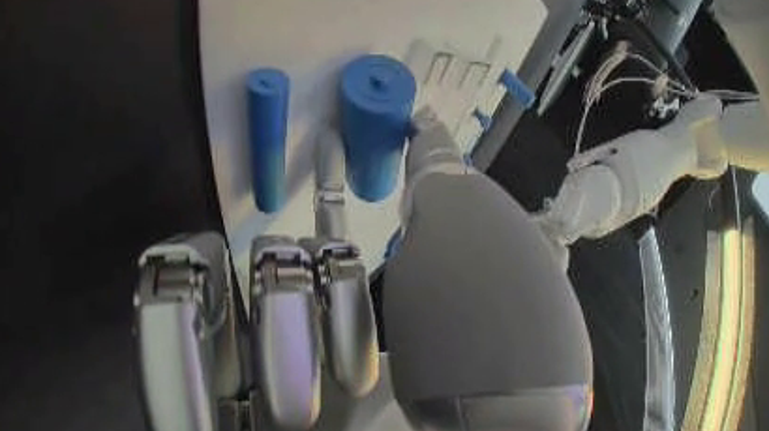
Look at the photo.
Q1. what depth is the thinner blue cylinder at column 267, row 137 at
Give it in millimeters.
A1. Approximately 81 millimeters

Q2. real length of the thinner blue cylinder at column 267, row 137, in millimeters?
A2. Approximately 49 millimeters

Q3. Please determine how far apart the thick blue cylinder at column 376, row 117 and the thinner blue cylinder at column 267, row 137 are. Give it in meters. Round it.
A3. Approximately 0.04 meters

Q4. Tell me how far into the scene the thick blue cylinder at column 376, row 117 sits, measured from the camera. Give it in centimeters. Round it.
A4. Approximately 10 centimeters

